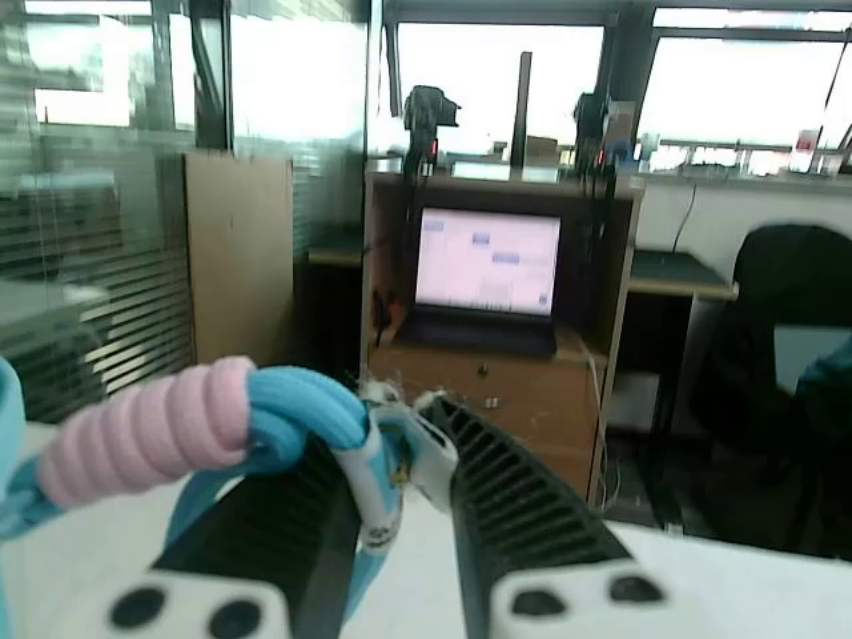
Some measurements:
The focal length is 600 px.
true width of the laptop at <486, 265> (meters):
0.33
